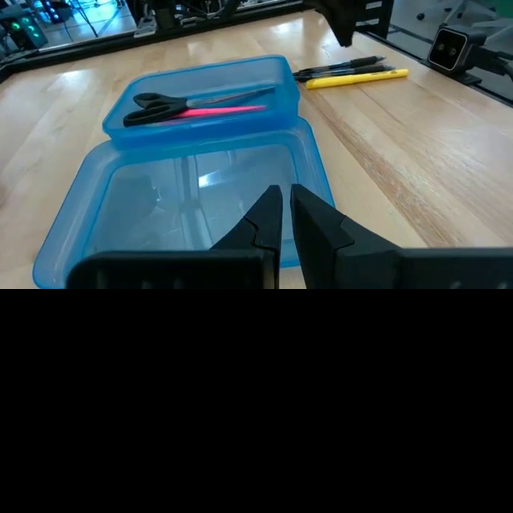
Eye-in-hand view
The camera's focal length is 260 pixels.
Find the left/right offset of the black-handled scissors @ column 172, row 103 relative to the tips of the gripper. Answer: left by 11.8 cm
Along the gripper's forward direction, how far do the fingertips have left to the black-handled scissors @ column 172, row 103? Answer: around 22.6 cm
